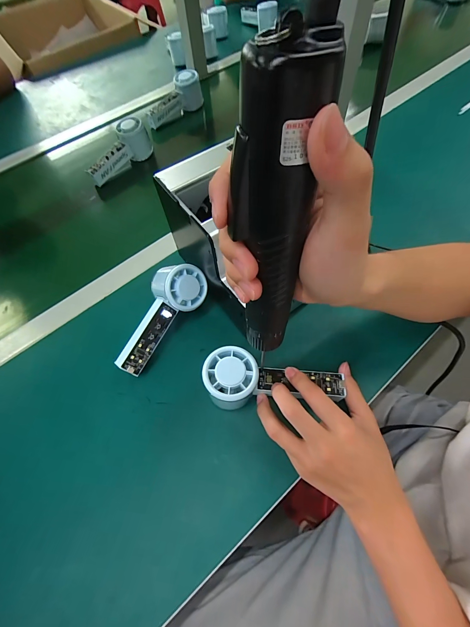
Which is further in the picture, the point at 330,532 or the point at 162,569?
the point at 330,532

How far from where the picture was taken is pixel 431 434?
402 millimetres

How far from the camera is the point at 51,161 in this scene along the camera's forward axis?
0.697 metres

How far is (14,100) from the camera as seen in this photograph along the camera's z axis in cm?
82.4

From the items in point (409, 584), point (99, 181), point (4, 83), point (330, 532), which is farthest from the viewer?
point (4, 83)

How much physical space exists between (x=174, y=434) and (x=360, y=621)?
332 millimetres

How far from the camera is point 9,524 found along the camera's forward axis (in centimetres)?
29.2

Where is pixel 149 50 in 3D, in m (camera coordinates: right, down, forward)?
(-0.257, -0.788, 0.858)

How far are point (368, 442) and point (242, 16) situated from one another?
4.007ft

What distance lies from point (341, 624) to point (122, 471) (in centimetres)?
33.7

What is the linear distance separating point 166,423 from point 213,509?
10.1 cm

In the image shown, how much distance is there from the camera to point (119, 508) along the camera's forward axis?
11.88 inches

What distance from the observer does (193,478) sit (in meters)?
0.308

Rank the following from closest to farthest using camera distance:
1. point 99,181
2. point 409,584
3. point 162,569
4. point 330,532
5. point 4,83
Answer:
point 409,584, point 162,569, point 330,532, point 99,181, point 4,83

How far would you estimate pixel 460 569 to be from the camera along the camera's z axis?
0.289 m

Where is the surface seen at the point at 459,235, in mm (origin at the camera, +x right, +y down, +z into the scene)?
(482, -167, 613)

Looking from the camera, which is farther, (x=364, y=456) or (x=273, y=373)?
(x=273, y=373)

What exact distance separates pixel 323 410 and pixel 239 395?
81mm

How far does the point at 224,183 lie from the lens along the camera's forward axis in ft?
0.488

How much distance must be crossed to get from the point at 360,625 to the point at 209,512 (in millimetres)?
264

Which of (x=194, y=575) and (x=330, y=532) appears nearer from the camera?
(x=194, y=575)

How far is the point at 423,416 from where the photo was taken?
44.0 centimetres

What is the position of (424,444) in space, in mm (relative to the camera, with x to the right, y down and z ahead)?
(264, 182, 397)
